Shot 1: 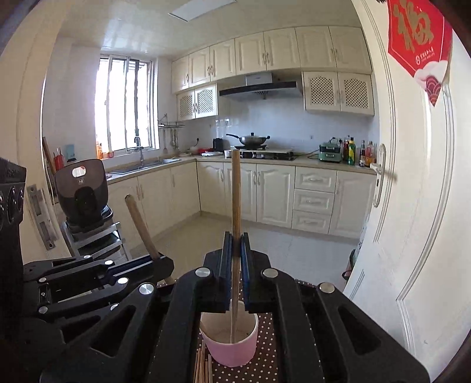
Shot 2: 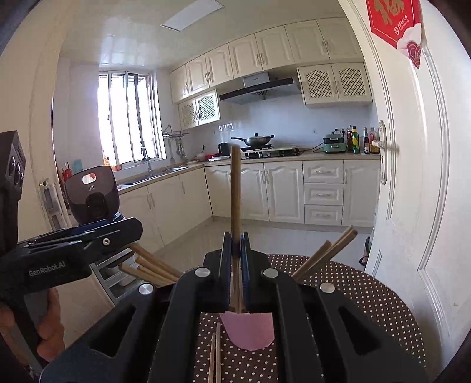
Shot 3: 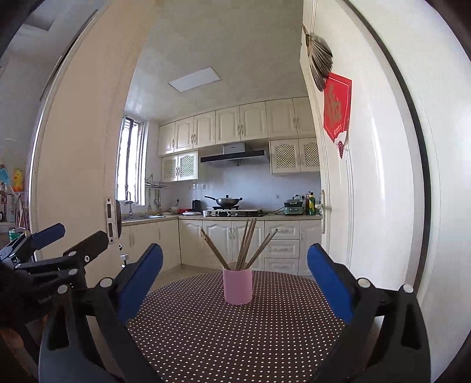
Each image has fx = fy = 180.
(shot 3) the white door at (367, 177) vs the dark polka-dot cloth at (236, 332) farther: the white door
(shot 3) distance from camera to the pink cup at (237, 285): 0.42 m
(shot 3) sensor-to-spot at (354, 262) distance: 0.50 m
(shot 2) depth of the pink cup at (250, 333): 0.17 m
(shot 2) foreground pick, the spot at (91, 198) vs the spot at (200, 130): the spot at (91, 198)
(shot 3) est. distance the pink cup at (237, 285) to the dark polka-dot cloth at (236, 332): 0.13 m
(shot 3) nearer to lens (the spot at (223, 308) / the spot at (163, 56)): the spot at (223, 308)
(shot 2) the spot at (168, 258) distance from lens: 1.58 m
